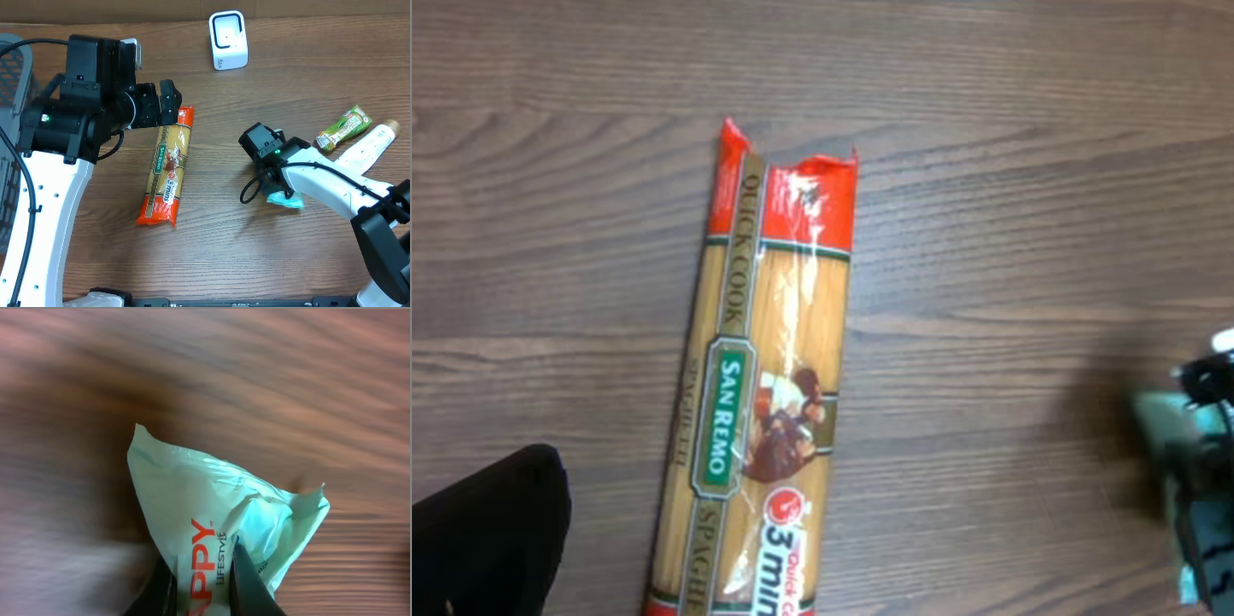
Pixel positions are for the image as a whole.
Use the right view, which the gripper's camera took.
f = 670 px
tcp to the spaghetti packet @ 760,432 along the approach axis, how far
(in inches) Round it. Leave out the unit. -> 7
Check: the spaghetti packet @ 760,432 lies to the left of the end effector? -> Yes.
